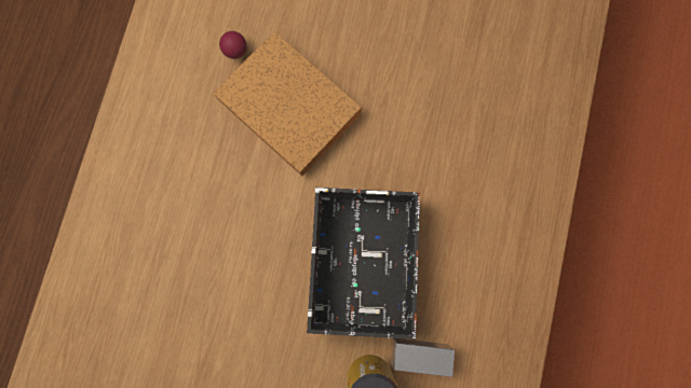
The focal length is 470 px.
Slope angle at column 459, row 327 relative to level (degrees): 0°
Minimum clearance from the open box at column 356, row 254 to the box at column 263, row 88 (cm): 3.9 centimeters
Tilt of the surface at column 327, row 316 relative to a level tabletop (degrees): 1°
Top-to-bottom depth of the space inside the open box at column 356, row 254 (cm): 7.6 centimeters
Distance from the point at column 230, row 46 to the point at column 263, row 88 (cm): 8.5 centimeters
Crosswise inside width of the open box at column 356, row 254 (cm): 13.5 centimeters
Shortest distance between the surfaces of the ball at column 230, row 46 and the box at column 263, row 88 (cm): 1.8 centimeters
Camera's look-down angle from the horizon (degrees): 82°
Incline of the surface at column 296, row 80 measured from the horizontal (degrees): 0°
